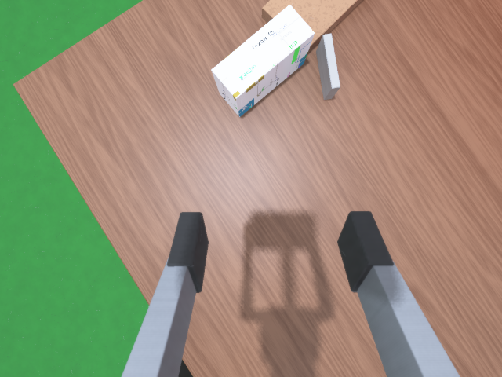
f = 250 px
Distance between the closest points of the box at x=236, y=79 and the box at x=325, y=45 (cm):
2.0 centimetres
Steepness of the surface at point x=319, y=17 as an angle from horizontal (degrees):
0°
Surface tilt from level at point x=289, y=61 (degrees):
90°
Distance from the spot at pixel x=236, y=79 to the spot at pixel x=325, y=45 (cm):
13.2 centimetres
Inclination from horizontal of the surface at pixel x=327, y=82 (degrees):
89°
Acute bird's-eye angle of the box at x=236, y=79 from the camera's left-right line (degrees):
40°
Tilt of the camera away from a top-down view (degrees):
2°
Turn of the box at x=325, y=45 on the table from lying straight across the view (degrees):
81°
